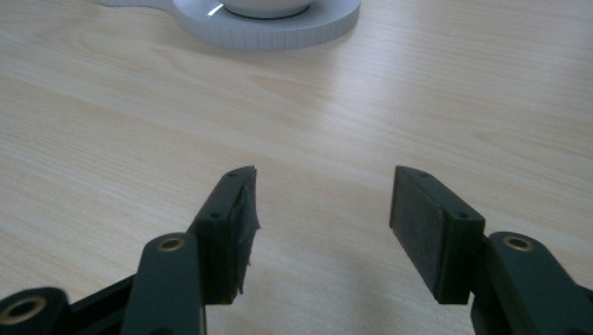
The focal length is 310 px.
distance camera pixel x=137, y=110
Answer in centimeters.
18.1 centimetres.
Who's farther from the camera here, pixel x=472, y=18 or pixel x=337, y=173?
Pixel x=472, y=18.
Which sits closer to the camera, pixel x=389, y=313 or pixel x=112, y=172, in this frame?
Pixel x=389, y=313.
